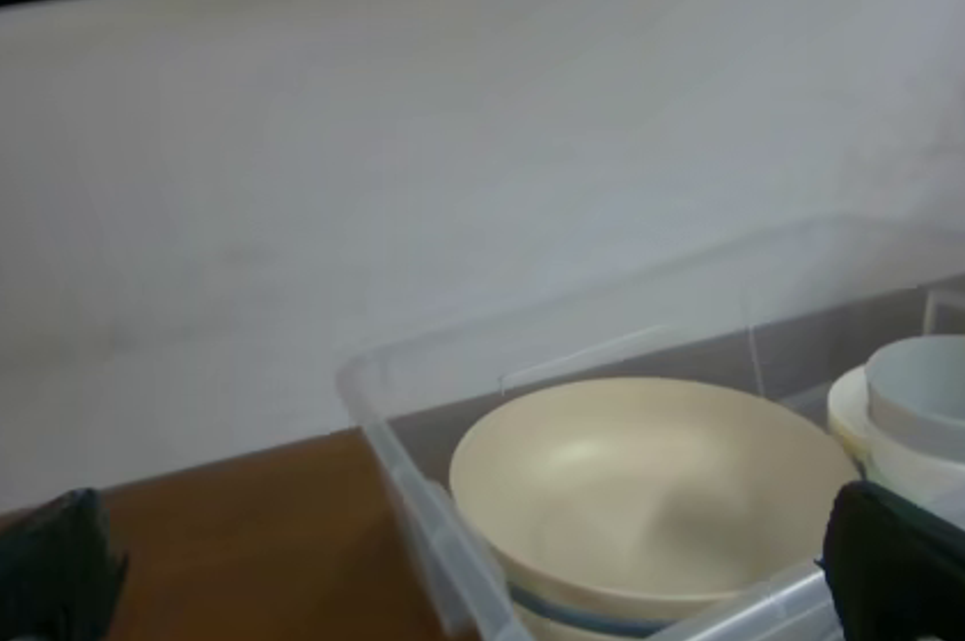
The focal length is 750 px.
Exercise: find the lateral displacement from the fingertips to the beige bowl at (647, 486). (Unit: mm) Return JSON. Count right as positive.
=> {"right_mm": 99}
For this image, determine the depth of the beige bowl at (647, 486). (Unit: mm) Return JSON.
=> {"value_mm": 442}
